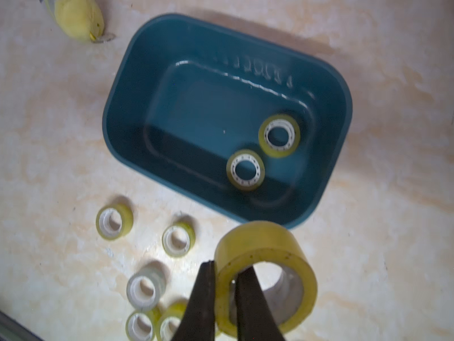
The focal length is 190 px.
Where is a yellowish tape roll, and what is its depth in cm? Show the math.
Position in the image: (113, 228)
Edges: (96, 225), (133, 218)
Span in the image = sqrt((133 - 96)^2 + (225 - 218)^2) = 38 px
Physical span ≈ 5.1 cm
Depth = focal length * physical span / span in the image = 190 * 5.1 / 38 = 25.5 cm
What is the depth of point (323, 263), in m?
0.23
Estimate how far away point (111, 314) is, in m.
0.27
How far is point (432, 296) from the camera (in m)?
0.21
